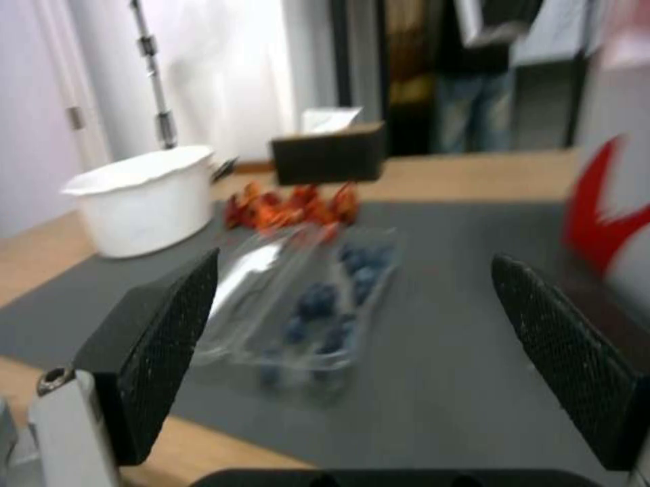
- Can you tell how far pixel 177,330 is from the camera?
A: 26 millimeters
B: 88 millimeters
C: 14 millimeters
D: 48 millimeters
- B: 88 millimeters
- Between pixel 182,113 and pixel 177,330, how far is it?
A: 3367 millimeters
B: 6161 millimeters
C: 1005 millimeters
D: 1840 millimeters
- C: 1005 millimeters
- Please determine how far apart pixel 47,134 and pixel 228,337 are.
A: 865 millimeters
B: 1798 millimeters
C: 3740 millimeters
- A: 865 millimeters
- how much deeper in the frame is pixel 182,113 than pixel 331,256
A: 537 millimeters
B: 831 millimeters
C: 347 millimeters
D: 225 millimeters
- A: 537 millimeters
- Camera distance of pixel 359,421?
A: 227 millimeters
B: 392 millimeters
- A: 227 millimeters
